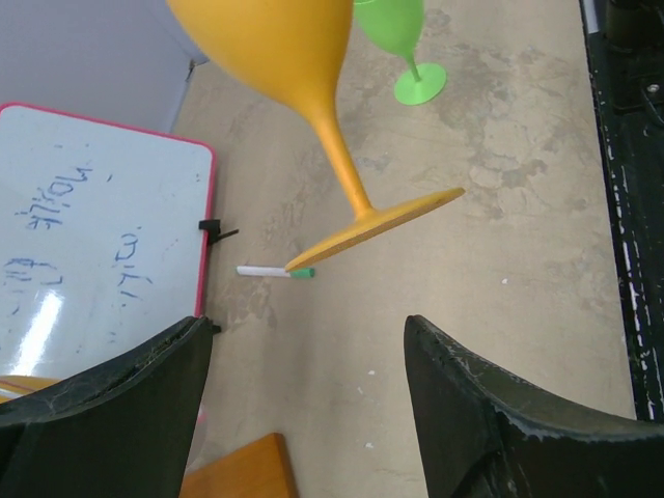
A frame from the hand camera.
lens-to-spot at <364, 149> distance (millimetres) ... 614
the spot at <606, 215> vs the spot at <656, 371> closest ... spot at <656, 371>
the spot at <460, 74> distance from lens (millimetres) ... 597
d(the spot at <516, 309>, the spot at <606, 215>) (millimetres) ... 127
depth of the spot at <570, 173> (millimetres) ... 467
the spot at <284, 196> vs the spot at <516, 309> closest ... spot at <516, 309>
